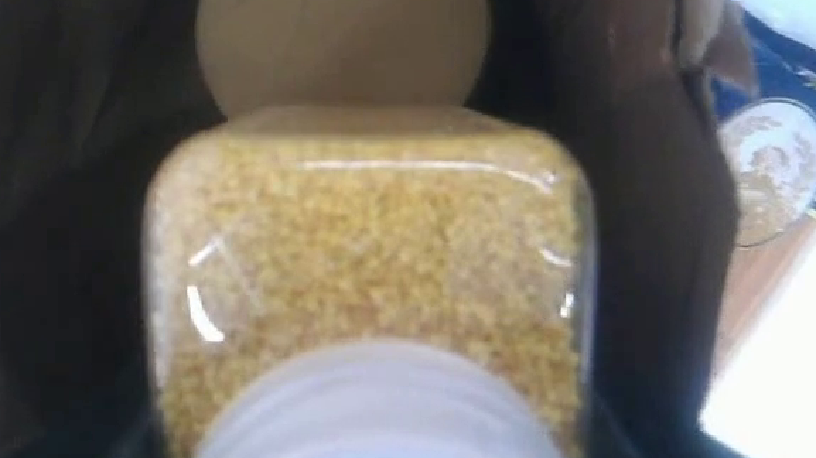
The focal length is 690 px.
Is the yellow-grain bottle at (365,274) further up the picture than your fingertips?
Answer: Yes.
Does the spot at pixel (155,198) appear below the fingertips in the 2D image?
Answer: No.
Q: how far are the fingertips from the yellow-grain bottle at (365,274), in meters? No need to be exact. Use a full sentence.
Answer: Right now, the yellow-grain bottle at (365,274) is 0.05 m from the gripper tips.
